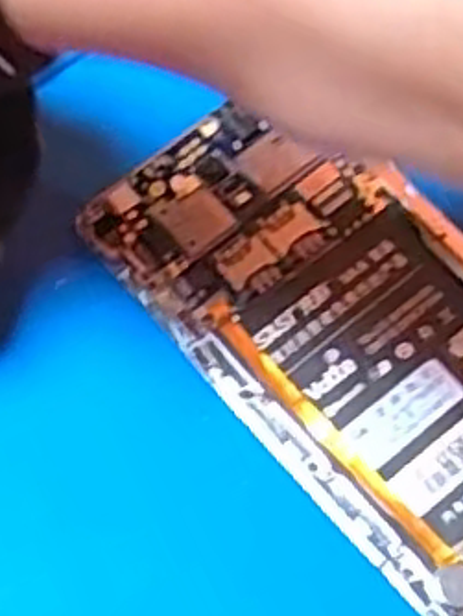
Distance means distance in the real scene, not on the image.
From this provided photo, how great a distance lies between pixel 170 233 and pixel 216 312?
24 millimetres

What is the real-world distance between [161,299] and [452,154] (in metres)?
0.13

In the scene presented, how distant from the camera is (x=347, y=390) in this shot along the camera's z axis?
0.833 ft

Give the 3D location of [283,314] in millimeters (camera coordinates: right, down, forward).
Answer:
(12, 2, 261)

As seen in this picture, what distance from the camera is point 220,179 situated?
0.903 feet

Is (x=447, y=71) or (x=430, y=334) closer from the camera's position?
(x=447, y=71)

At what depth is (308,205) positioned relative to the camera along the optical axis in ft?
0.89

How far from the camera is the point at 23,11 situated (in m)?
0.15

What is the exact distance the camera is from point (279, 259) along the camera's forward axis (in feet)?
0.87

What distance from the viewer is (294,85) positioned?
152 mm

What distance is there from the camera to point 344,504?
0.24 m

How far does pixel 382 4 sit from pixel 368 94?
13mm

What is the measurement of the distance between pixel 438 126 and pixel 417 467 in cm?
11.8

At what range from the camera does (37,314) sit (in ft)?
0.88

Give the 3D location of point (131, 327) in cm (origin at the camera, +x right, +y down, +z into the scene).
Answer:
(-2.4, 0.5, 26.3)

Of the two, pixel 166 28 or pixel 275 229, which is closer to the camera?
pixel 166 28

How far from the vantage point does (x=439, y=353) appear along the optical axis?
257 millimetres

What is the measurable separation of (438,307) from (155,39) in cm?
12.9

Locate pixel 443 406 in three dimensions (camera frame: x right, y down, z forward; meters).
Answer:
(0.049, 0.023, 0.252)

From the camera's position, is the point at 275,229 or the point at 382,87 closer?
the point at 382,87

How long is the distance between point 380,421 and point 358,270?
3.9 centimetres
